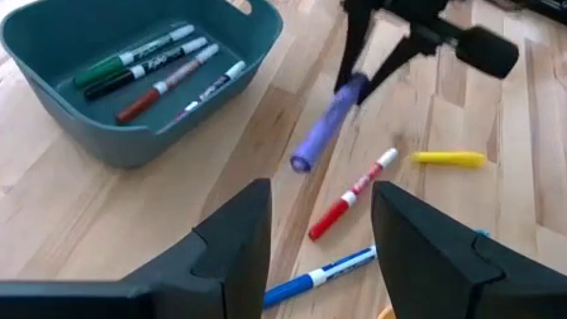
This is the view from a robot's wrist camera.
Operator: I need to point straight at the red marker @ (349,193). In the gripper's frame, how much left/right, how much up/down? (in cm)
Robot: right: 4.2 centimetres / down: 12.6 centimetres
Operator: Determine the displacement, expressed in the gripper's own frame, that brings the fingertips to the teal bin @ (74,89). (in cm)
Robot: left: 20.7 centimetres / down: 3.5 centimetres / forward: 26.0 centimetres
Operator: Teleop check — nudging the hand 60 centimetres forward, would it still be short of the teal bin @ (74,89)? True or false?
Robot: false
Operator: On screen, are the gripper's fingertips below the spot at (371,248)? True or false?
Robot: false
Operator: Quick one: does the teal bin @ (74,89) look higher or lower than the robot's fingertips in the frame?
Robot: higher
